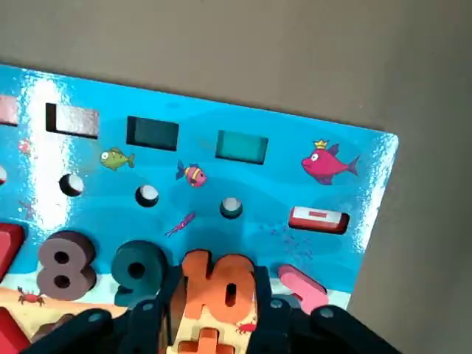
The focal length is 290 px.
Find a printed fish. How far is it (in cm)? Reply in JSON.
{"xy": [195, 176], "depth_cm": 15.4}
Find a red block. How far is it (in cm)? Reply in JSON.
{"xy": [12, 234], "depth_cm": 15.2}
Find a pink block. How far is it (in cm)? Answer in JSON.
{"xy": [312, 295], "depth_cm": 16.5}
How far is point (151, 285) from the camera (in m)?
0.162
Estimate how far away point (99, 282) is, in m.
0.168
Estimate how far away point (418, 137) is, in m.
0.154
